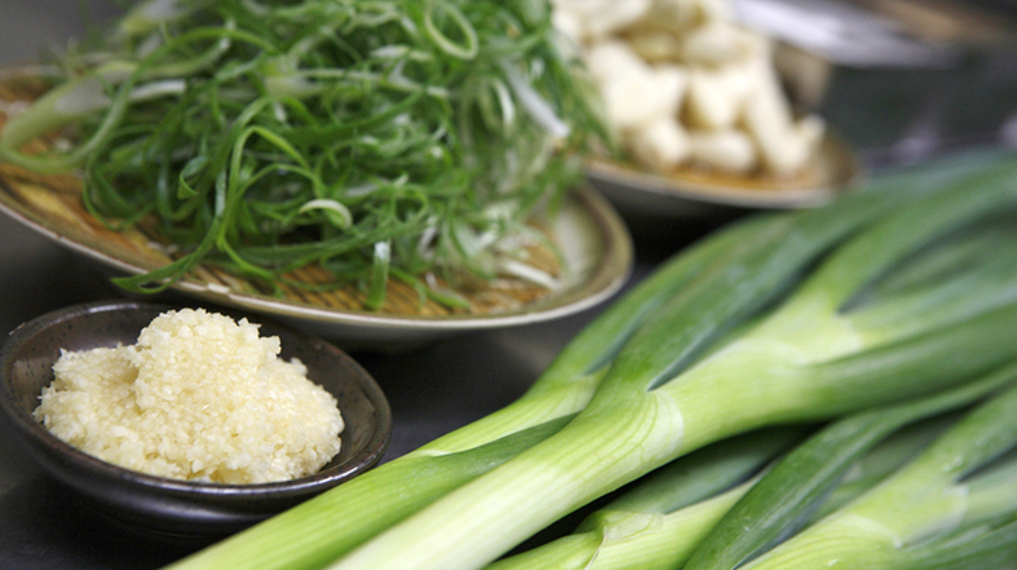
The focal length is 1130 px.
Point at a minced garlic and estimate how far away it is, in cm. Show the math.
Location: (194, 404)
Opposite edges: (43, 388), (342, 422)
Size in pixels = √((342 − 43)² + (422 − 388)²) = 301 px
Physical size ≈ 6.5 cm
Distance = focal length × physical size / size in pixels = 1130 × 6.5 / 301 = 24.4 cm
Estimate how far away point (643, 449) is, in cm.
26.1
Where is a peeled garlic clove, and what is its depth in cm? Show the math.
Location: (723, 151)
Opposite edges: (689, 142), (757, 159)
Size in pixels = √((757 − 689)² + (159 − 142)²) = 70 px
Physical size ≈ 2.8 cm
Distance = focal length × physical size / size in pixels = 1130 × 2.8 / 70 = 45.2 cm
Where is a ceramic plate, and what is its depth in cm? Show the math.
Location: (726, 188)
Opposite edges: (597, 188), (855, 179)
Size in pixels = √((855 − 597)² + (188 − 179)²) = 258 px
Physical size ≈ 9.5 cm
Distance = focal length × physical size / size in pixels = 1130 × 9.5 / 258 = 41.6 cm
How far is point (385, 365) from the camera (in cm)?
30.9
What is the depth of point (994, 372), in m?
0.32
